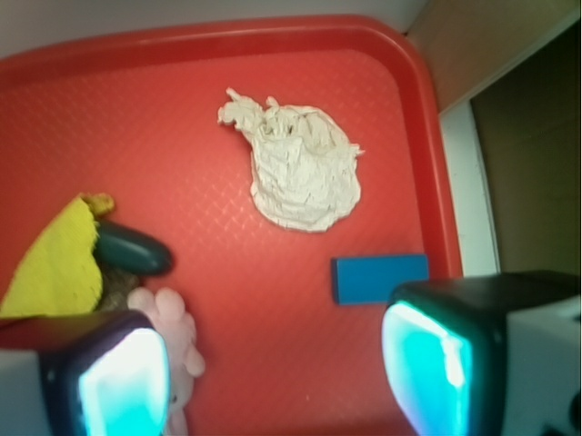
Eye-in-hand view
**Question:** Estimate how far from the lens the spot at pixel (22, 103) is.
1. 20.3 centimeters 2. 28.8 centimeters
**Answer:** 1. 20.3 centimeters

**Question:** Could you estimate how far the spot at pixel (164, 314) is from the camera?
1. 6.0 centimeters 2. 10.0 centimeters 3. 16.6 centimeters 4. 27.6 centimeters
**Answer:** 3. 16.6 centimeters

**Question:** Looking at this photo, what's the depth of the spot at pixel (41, 94)?
1. 20.4 centimeters 2. 14.1 centimeters 3. 6.7 centimeters 4. 9.7 centimeters
**Answer:** 1. 20.4 centimeters

**Question:** How far into the scene is the spot at pixel (247, 272), counting from the camera?
1. 19.8 centimeters 2. 39.4 centimeters
**Answer:** 1. 19.8 centimeters

